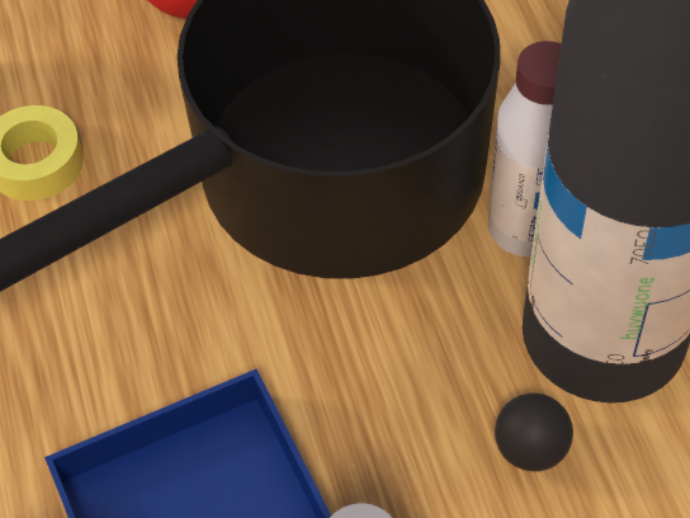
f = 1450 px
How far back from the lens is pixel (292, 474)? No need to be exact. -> About 726 mm
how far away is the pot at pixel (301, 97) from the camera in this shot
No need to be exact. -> About 864 mm
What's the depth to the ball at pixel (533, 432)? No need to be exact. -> About 699 mm
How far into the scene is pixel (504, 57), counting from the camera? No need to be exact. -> About 884 mm
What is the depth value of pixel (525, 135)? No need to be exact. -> About 721 mm
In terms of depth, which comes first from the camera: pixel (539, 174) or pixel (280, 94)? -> Pixel (539, 174)
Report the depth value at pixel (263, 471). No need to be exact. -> About 728 mm
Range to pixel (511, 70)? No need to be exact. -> About 878 mm
